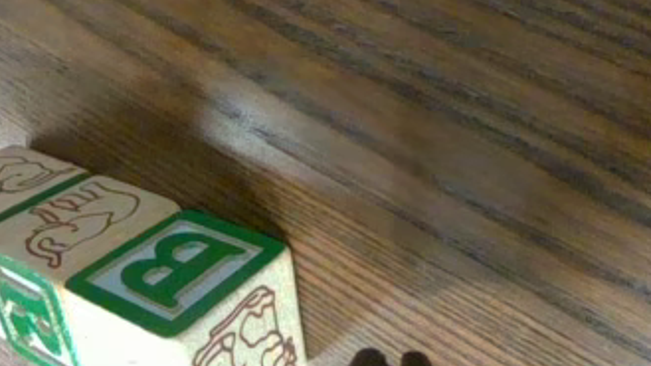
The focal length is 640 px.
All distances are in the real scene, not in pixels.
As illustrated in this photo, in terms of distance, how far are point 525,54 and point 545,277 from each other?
33 millimetres

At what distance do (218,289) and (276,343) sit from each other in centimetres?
2.0

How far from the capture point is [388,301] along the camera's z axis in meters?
0.114

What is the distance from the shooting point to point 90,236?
131mm

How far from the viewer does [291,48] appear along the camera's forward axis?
0.102m

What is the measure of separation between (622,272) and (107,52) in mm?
105

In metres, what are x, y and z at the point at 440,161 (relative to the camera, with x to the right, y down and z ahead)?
(0.017, -0.003, 0.094)

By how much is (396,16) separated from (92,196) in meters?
0.086

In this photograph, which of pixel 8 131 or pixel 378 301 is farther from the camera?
pixel 8 131

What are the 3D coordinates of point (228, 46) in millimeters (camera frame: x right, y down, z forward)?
(-16, -23, 111)

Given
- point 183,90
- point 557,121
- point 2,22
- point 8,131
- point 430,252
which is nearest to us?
point 557,121

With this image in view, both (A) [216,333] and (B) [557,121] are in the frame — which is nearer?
(B) [557,121]

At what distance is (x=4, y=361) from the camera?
0.267 meters

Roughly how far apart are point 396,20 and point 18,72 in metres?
0.110

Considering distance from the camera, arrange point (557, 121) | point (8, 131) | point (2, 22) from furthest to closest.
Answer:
point (8, 131) > point (2, 22) > point (557, 121)

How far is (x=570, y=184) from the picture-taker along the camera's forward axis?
82 millimetres

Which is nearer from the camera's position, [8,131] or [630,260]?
[630,260]

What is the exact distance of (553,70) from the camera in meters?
0.077

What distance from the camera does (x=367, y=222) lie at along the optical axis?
109 mm

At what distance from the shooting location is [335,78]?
0.099 meters

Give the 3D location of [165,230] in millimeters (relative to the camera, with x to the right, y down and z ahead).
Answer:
(-31, 9, 131)

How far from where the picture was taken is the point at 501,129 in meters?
0.085

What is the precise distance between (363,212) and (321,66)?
2.6 centimetres
